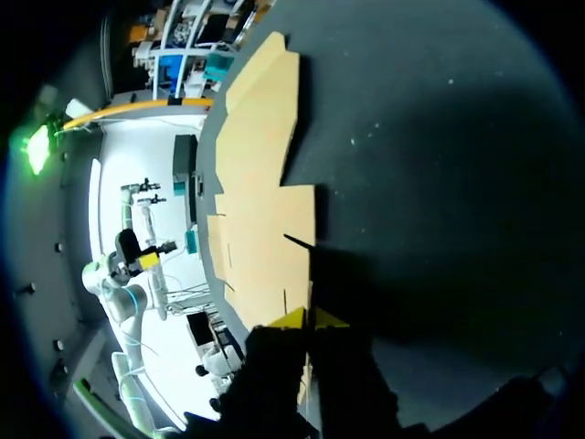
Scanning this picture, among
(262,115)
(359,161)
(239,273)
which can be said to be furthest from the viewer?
(239,273)

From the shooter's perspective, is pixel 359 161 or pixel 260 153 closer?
pixel 359 161

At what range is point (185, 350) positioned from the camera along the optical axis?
7.814ft

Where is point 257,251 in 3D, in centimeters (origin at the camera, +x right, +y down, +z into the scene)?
(-5.1, 1.7, 19.8)

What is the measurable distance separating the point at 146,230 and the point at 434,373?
2.528 meters

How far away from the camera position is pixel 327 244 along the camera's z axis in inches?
4.64

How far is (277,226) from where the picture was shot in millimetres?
156

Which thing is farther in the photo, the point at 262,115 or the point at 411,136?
the point at 262,115

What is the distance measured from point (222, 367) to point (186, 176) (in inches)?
81.62

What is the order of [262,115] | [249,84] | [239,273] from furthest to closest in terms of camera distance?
[239,273] → [249,84] → [262,115]

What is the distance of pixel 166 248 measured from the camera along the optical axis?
35.9 cm

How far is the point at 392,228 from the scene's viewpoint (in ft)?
0.268

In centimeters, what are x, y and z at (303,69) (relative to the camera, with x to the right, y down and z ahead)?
(-0.2, -13.1, 11.0)

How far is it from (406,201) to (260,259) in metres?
0.156

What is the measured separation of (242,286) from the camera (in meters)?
0.265

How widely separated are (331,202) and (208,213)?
444 millimetres

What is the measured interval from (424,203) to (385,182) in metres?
0.022

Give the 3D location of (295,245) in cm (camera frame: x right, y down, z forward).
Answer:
(-0.7, 0.8, 13.7)

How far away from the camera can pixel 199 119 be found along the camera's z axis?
8.656 ft

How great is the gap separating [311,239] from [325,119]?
0.078 metres

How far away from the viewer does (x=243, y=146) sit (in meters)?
0.200

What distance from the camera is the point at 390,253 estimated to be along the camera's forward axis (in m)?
0.084

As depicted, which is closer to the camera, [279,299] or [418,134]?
[418,134]
